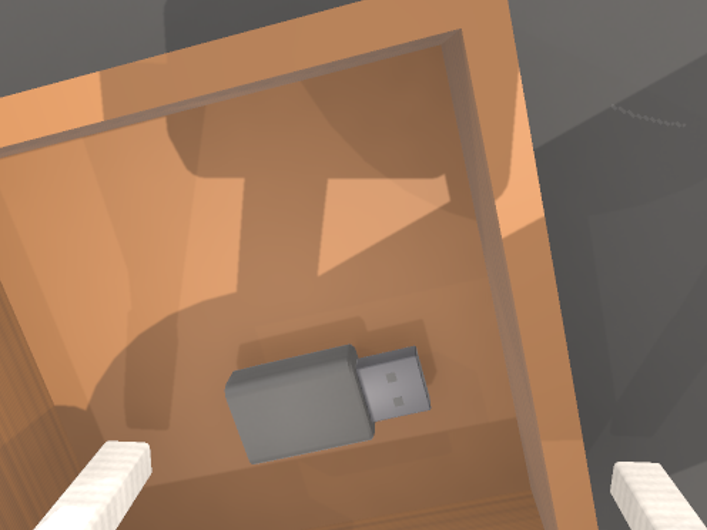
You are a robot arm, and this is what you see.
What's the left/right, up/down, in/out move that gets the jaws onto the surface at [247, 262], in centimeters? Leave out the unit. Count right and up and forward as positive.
(-2.6, +4.0, +0.6)
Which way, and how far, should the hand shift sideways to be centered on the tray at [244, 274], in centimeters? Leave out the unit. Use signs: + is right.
-2.6
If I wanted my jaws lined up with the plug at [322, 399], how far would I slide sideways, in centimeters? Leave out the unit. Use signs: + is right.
-1.1
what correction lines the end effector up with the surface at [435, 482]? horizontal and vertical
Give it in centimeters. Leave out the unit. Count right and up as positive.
(+1.2, -0.9)
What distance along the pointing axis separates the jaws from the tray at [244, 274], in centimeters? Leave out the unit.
0.7
